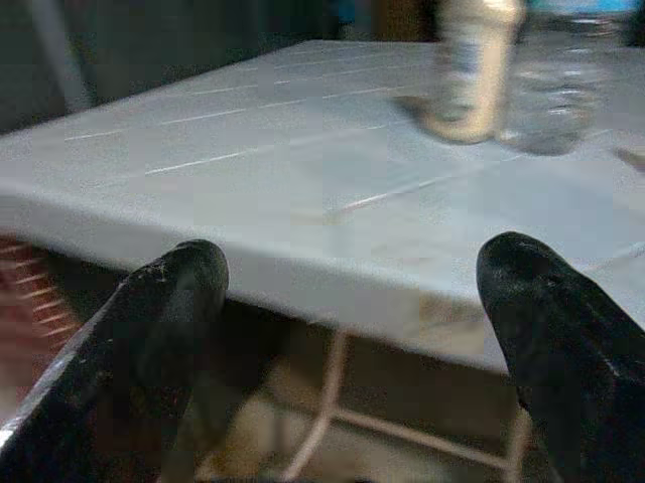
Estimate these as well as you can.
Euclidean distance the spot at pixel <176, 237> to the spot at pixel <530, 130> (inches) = 9.8
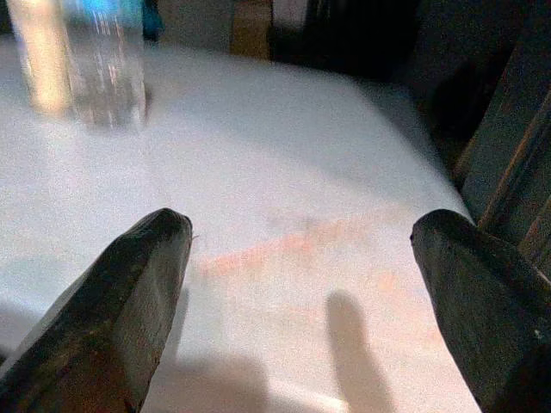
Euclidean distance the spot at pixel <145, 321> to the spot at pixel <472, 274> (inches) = 2.7
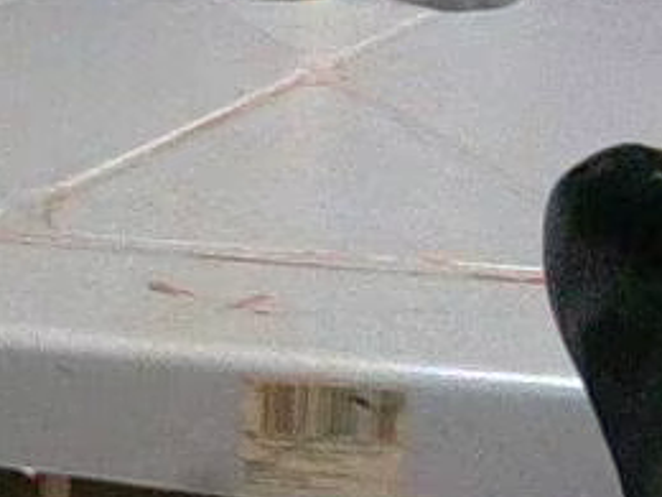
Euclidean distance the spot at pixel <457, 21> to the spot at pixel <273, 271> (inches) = 6.0
